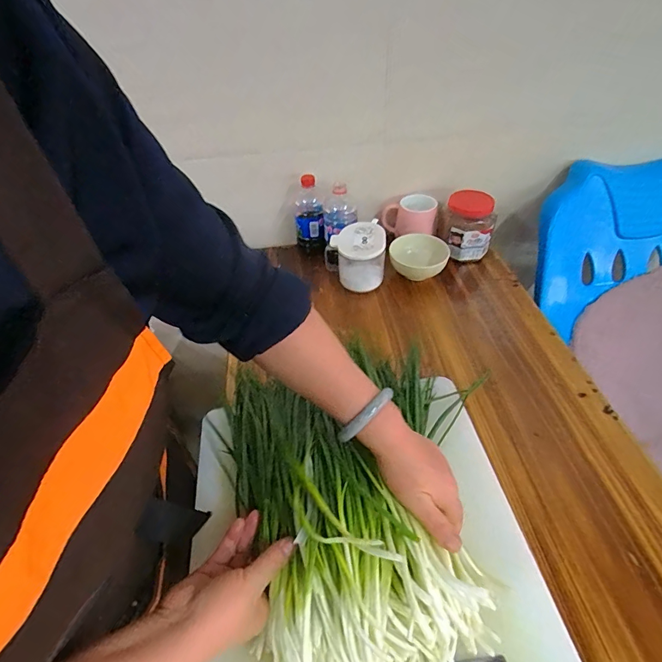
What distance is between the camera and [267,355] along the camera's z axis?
377 millimetres

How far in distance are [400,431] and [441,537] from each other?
0.328 feet

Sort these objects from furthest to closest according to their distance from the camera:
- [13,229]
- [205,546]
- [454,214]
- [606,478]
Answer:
[454,214] > [606,478] > [205,546] > [13,229]

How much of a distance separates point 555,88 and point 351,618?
76.5 centimetres

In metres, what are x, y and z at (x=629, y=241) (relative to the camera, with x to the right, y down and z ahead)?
(0.682, -0.205, 0.940)

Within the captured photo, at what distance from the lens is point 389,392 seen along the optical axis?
0.415m

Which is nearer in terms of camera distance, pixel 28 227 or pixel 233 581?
pixel 28 227

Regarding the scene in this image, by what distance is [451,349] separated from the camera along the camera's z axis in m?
0.697

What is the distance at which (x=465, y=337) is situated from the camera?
715 mm

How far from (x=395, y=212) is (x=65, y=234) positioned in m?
0.803

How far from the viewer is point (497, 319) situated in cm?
74.6

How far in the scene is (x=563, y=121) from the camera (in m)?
0.778

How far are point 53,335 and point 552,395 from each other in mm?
651

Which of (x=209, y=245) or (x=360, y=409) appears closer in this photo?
(x=209, y=245)

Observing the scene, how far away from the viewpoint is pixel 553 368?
66.3cm

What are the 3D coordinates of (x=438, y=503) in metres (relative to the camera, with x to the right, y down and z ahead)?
(0.102, 0.163, 0.390)

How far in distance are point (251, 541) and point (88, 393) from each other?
10.82 inches

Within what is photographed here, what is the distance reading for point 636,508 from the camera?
506 millimetres

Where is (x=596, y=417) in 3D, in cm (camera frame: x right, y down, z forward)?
(38.9, 12.7, 60.1)

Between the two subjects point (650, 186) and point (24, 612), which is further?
point (650, 186)

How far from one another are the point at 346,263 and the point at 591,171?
1.935 feet

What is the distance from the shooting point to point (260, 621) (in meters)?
0.358

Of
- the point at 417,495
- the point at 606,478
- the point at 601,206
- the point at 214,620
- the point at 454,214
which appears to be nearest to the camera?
the point at 214,620
